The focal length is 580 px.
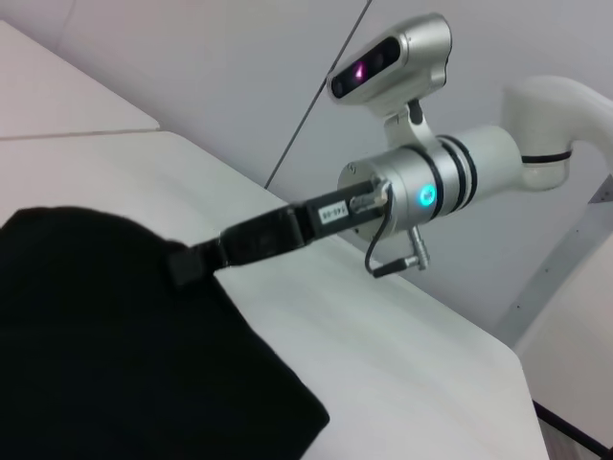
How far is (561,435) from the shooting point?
8.449 ft

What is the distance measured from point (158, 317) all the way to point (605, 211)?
6.602ft

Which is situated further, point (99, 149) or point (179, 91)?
point (179, 91)

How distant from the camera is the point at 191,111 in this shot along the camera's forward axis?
2.866 ft

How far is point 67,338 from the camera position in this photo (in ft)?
1.108

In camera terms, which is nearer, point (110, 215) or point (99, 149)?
point (110, 215)

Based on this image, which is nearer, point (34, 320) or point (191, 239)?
point (34, 320)

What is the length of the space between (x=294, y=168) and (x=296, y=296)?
332 mm

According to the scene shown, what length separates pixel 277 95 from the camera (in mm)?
844

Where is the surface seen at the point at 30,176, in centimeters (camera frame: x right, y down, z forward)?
(-22.9, -4.8, 50.1)

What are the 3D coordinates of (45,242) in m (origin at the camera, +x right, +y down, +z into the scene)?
(-0.173, 0.006, 0.401)

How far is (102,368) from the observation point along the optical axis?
33.2cm

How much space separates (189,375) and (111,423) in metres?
0.072

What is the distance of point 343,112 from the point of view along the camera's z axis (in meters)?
0.831

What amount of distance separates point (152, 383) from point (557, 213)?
0.637m

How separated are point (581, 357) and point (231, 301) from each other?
2319 mm

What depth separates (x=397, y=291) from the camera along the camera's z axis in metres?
0.754

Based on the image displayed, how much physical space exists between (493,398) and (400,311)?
0.140 m

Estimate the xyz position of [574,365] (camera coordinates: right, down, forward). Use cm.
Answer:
(112.3, 54.2, 241.7)

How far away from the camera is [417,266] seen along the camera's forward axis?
0.846 meters

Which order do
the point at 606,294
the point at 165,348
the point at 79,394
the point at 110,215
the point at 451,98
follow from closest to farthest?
the point at 79,394 → the point at 165,348 → the point at 110,215 → the point at 451,98 → the point at 606,294

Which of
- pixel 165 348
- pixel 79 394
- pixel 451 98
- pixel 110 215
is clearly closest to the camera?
pixel 79 394

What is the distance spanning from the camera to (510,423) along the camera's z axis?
22.65 inches
